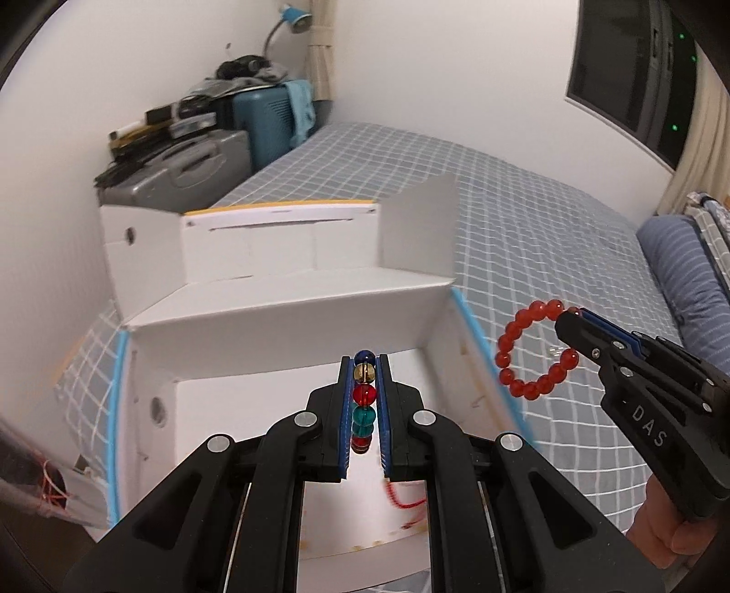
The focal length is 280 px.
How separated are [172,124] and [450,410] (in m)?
0.915

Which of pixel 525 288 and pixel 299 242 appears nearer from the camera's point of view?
pixel 299 242

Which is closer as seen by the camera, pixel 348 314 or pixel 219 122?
pixel 348 314

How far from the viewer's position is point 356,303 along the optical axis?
0.850 feet

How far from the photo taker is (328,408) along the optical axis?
0.081 metres

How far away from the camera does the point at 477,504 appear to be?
1.64 inches

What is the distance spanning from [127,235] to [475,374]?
1.253 feet

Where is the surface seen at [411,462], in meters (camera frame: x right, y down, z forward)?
(0.012, 0.040, 0.061)

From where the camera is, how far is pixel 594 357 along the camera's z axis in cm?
10.5

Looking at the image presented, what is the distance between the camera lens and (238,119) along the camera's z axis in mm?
687

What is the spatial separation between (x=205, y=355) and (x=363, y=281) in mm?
190

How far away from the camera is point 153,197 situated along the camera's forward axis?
46.4 centimetres

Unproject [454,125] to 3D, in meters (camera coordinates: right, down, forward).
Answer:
(0.368, -0.706, 0.936)

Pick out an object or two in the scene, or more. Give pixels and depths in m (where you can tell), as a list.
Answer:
- open white cardboard box (292, 315): 0.248 m
- red bead bracelet (534, 351)

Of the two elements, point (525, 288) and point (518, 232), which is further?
point (518, 232)

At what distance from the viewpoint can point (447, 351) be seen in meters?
0.299

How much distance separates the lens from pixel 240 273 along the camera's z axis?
16.60 inches

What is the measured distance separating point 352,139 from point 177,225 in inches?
30.85
